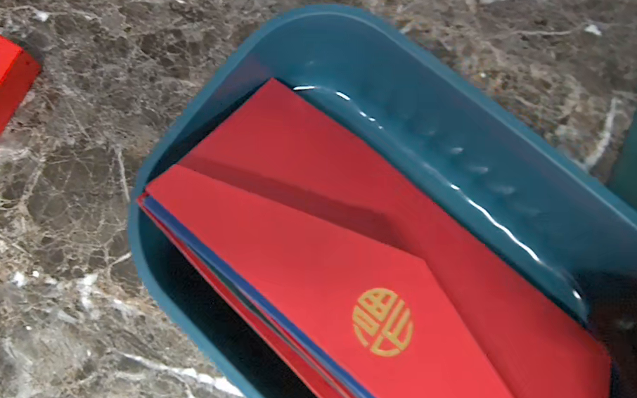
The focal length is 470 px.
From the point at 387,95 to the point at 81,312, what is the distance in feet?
0.688

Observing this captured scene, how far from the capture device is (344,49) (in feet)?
0.833

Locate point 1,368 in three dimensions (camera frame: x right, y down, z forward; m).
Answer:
(-0.186, 0.094, 0.251)

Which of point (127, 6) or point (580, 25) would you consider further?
point (580, 25)

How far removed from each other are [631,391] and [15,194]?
326 mm

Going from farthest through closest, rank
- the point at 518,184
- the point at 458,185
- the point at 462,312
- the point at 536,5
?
1. the point at 536,5
2. the point at 458,185
3. the point at 518,184
4. the point at 462,312

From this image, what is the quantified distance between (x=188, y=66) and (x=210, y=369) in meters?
0.173

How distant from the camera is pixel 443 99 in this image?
0.793 ft

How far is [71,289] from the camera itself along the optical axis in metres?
0.262

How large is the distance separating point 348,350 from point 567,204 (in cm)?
12.3

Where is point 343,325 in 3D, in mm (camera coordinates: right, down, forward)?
(8, 49, 205)

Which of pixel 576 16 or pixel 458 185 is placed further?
pixel 576 16

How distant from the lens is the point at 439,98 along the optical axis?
0.795ft

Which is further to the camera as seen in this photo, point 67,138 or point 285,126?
point 67,138

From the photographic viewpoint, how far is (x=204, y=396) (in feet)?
0.862

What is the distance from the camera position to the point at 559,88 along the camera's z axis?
0.312m

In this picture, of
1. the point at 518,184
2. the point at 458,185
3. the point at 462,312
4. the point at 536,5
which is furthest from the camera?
the point at 536,5

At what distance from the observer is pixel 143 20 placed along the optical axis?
29.1cm

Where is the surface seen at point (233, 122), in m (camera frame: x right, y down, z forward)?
(-0.044, -0.036, 0.232)

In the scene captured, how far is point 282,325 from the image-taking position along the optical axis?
0.648 feet

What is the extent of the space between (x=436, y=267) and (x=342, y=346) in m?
0.065

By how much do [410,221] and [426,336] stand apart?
0.178 feet

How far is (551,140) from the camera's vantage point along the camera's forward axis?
306mm
